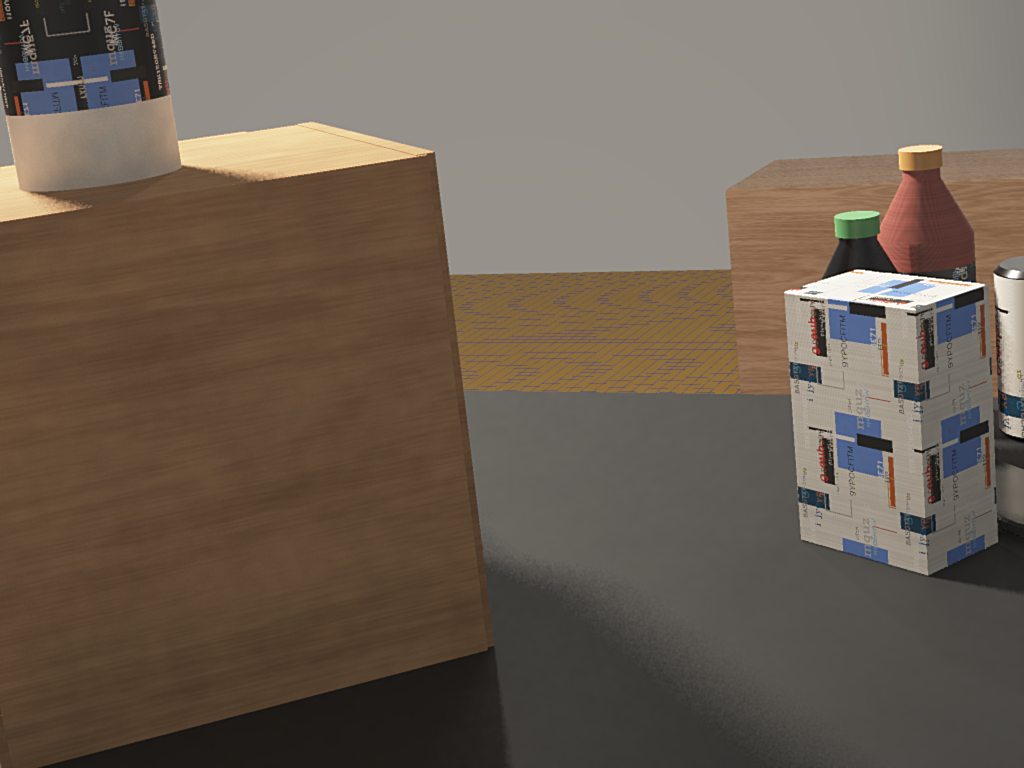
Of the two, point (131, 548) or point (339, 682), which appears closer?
point (131, 548)

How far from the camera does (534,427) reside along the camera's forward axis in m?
1.34

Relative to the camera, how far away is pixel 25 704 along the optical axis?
2.767 ft

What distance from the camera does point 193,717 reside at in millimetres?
877

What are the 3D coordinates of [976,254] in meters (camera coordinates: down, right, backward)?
(-0.262, 0.939, -3.408)

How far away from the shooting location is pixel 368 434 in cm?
88.1

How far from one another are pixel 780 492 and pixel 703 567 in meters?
0.14

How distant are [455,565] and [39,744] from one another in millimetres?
233

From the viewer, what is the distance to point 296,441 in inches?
34.13

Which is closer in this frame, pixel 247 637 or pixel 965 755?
pixel 965 755

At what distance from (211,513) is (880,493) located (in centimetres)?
38.6

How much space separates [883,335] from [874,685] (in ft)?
0.69

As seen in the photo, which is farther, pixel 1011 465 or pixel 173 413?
pixel 1011 465

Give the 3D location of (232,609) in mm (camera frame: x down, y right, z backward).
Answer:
(117, -145, -873)

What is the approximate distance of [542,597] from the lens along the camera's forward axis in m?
1.00

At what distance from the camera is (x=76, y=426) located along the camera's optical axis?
824mm

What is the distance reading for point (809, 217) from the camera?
11.571 ft

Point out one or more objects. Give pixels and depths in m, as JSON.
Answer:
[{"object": "box", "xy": [893, 417], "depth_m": 0.955}]
